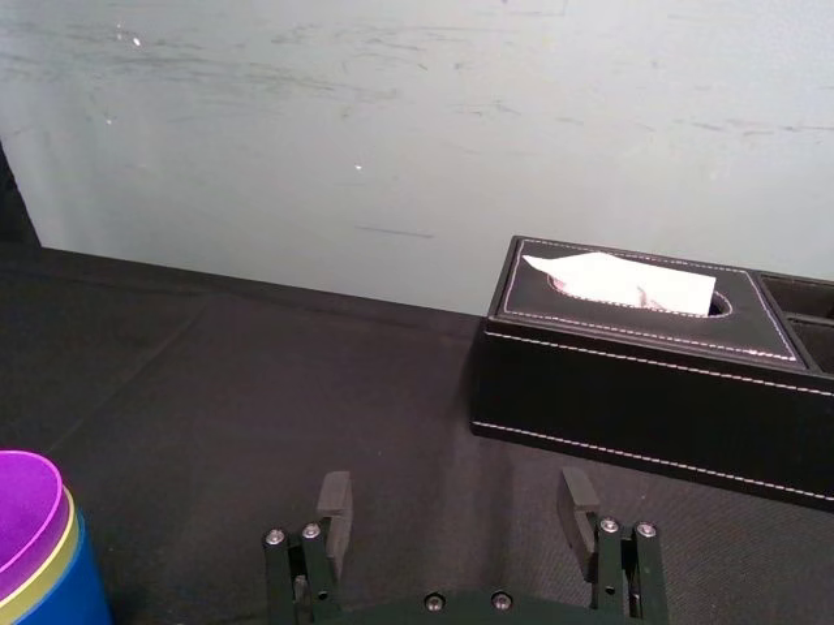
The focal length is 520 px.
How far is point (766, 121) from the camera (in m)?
0.55
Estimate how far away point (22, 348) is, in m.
0.41
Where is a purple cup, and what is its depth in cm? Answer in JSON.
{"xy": [33, 500], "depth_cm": 19.4}
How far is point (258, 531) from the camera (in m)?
0.28
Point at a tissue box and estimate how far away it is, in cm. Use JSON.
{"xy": [719, 397], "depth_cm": 28.3}
